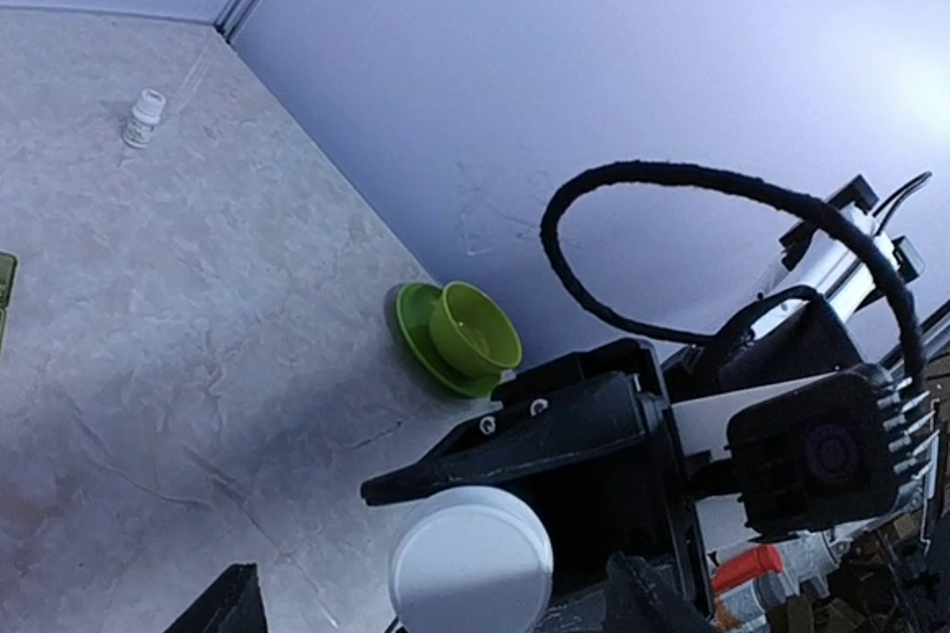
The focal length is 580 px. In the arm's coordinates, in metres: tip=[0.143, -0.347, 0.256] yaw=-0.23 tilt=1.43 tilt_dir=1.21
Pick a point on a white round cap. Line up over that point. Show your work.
White round cap: pixel (471, 565)
Spot straight below the gripper: (435, 590)
Error right in the picture ≈ 0.001 m
Error up in the picture ≈ 0.002 m
Picture right, in the arm's axes = (cos(yaw), sin(yaw)) = (cos(-0.23), sin(-0.23)) = (0.974, -0.228)
Picture up, in the arm's axes = (-sin(yaw), cos(yaw)) = (0.228, 0.974)
Move = error right × picture right + error up × picture up = 0.001 × (0.974, -0.228) + 0.002 × (0.228, 0.974) = (0.001, 0.002) m
Goal = tip + move = (0.143, -0.347) + (0.001, 0.002) = (0.144, -0.345) m
Distance to move = √(0.001² + 0.002²) = 0.002 m
Lined up to begin with (within 0.02 m)? 0.002 < 0.02, so yes
